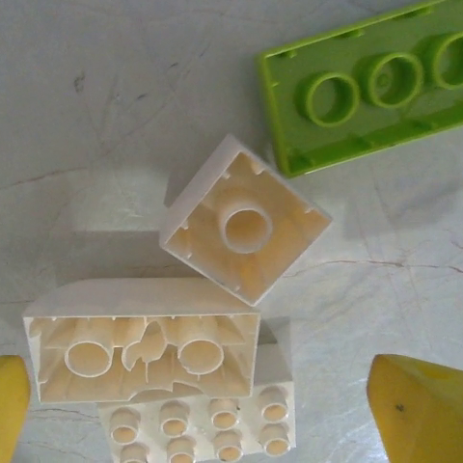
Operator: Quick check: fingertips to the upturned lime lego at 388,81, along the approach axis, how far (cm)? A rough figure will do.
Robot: The upturned lime lego at 388,81 is 4 cm ahead.
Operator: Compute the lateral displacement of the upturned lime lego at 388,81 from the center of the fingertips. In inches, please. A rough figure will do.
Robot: 2 in right or so.
